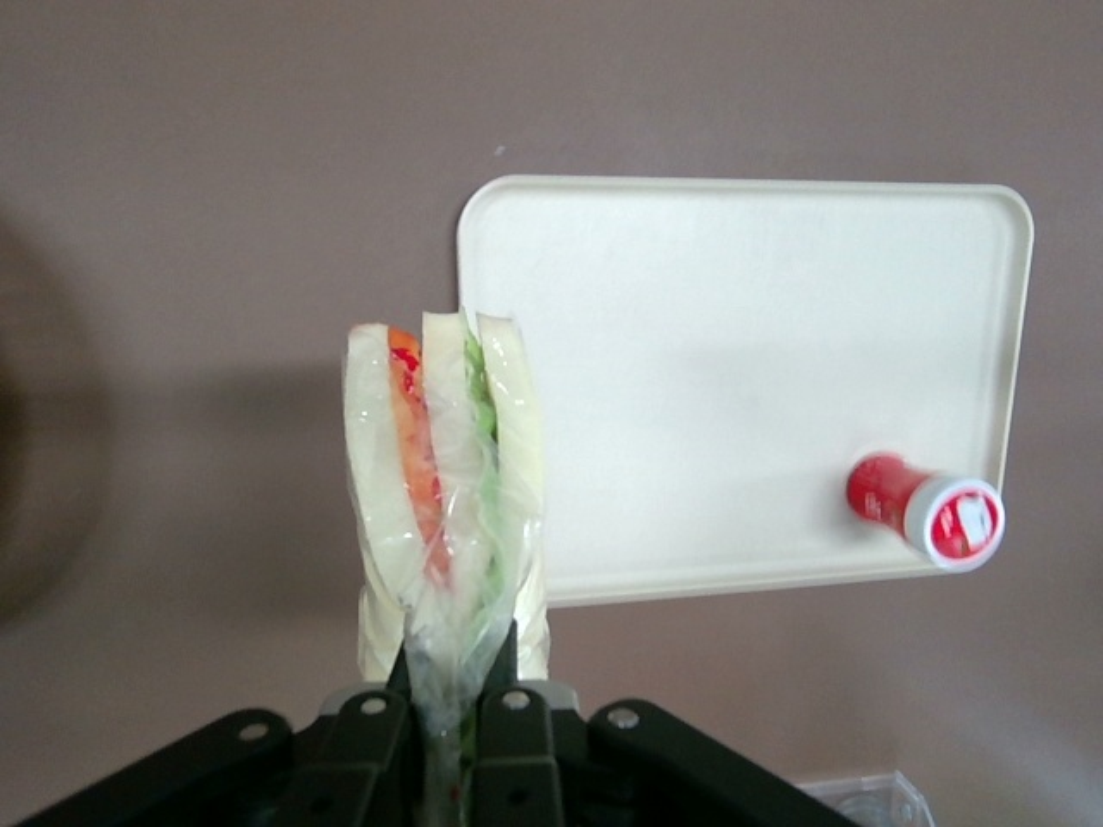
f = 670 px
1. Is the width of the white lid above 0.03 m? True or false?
True
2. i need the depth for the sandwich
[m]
Roughly 0.138 m
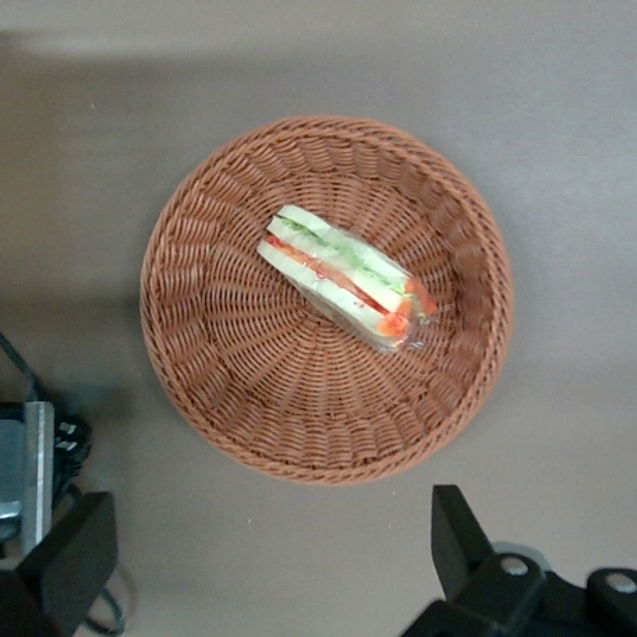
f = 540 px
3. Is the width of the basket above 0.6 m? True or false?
False
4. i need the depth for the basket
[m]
Roughly 0.466 m
